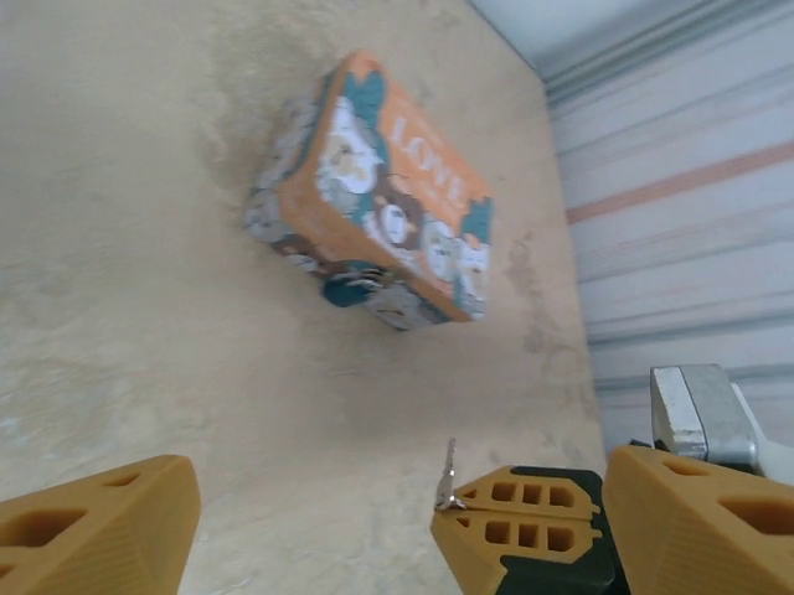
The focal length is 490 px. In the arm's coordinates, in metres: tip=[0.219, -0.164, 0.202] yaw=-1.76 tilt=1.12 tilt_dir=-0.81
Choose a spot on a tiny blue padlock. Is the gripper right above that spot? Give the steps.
Tiny blue padlock: at (351, 289)
Where the gripper would land: (59, 473)
Offset right in the picture: about 0.143 m
Offset up in the picture: about 0.123 m
Picture right, in the arm's axes = (cos(yaw), sin(yaw)) = (cos(-1.76), sin(-1.76)) = (-0.188, -0.982)
Picture up, in the arm's axes = (-sin(yaw), cos(yaw)) = (0.982, -0.188)
Move = offset right * picture right + offset up * picture up = 0.143 * (-0.188, -0.982) + 0.123 * (0.982, -0.188) = (0.094, -0.164) m
Target = tip + move = (0.219, -0.164) + (0.094, -0.164) = (0.313, -0.328) m
Distance to move = sqrt(0.094^2 + (-0.164)^2) = 0.189 m
Lined up (within 0.02 m)? 0.189 >= 0.02, so no
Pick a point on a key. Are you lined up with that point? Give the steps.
Key: at (447, 477)
Where the gripper would land: (59, 473)
Offset right in the picture: about 0.115 m
Offset up in the picture: about 0.001 m
Picture right, in the arm's axes = (cos(yaw), sin(yaw)) = (cos(-1.76), sin(-1.76)) = (-0.188, -0.982)
Picture up, in the arm's axes = (-sin(yaw), cos(yaw)) = (0.982, -0.188)
Move = offset right * picture right + offset up * picture up = 0.115 * (-0.188, -0.982) + 0.001 * (0.982, -0.188) = (-0.021, -0.113) m
Target = tip + move = (0.219, -0.164) + (-0.021, -0.113) = (0.198, -0.277) m
Distance to move = sqrt((-0.021)^2 + (-0.113)^2) = 0.115 m
Lined up (within 0.02 m)? 0.115 >= 0.02, so no
